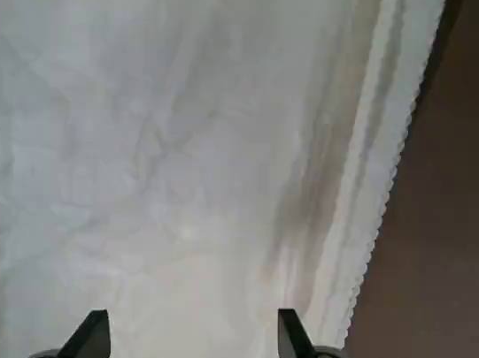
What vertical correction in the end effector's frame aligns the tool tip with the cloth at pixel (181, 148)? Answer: 0.078 m up
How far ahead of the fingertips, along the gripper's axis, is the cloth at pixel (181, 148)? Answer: 0.088 m
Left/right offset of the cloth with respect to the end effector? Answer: 0.015 m to the left
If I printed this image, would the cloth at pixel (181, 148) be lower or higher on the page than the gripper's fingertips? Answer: higher
